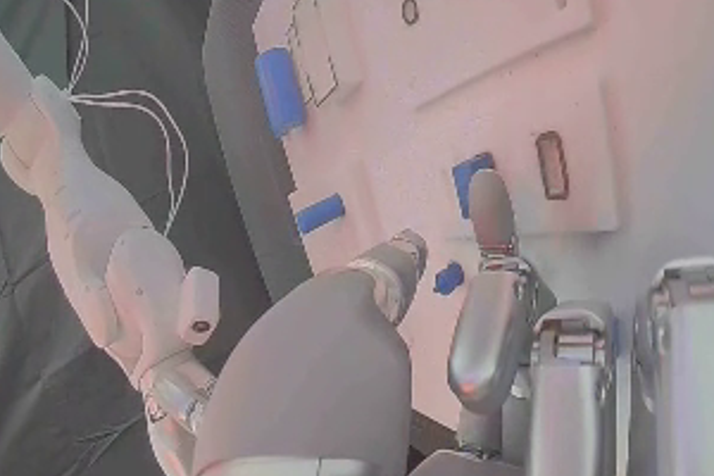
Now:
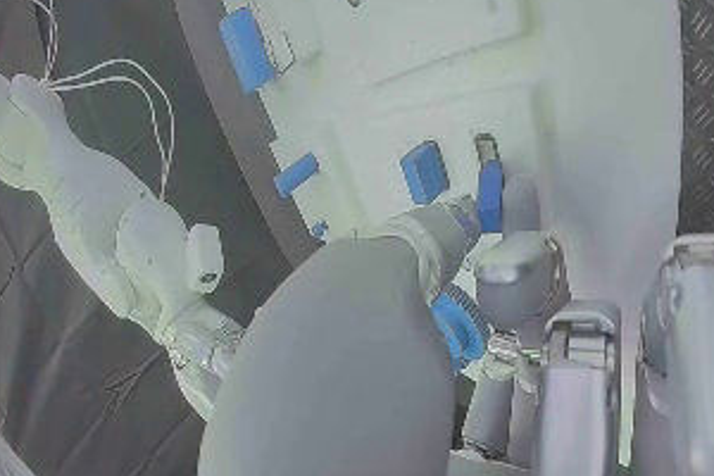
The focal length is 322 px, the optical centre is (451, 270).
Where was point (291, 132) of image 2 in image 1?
[314, 177]
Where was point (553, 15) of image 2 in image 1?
[616, 10]
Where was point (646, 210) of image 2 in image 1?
[713, 192]
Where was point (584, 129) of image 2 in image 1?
[649, 117]
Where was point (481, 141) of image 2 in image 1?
[544, 141]
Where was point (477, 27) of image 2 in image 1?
[544, 24]
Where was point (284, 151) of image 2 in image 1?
[303, 197]
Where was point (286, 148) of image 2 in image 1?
[306, 195]
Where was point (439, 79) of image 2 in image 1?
[496, 89]
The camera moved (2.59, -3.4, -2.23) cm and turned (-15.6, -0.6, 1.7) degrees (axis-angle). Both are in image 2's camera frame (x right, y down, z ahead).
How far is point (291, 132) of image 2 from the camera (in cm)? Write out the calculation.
Same point in image 1: (314, 177)
Lens distortion: too large to triangulate
Depth by eye ≈ 28.6 cm
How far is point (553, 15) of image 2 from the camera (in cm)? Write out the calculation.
Same point in image 1: (616, 10)
Lens distortion: too large to triangulate
Depth by eye ≈ 9.5 cm
